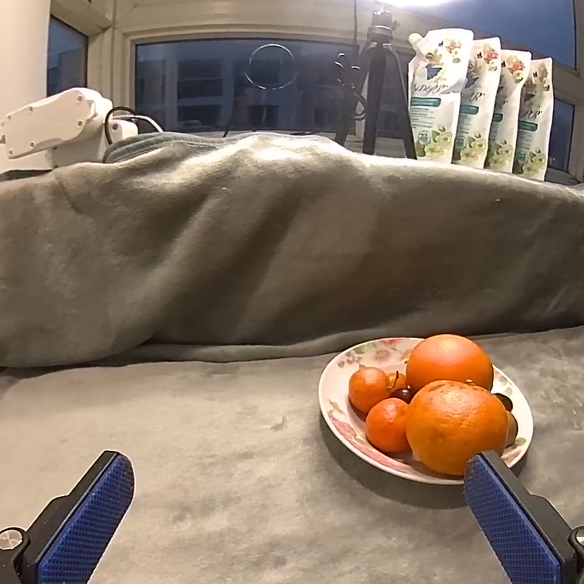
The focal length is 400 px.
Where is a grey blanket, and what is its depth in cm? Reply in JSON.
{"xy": [258, 246], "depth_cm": 35.1}
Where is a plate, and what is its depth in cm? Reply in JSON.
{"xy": [387, 354], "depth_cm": 36.3}
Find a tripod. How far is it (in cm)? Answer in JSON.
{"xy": [376, 53], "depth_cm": 37.2}
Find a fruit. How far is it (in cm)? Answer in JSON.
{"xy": [455, 421], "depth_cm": 21.8}
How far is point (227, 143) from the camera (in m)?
0.333
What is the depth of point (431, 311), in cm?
43.0
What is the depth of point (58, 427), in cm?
28.6
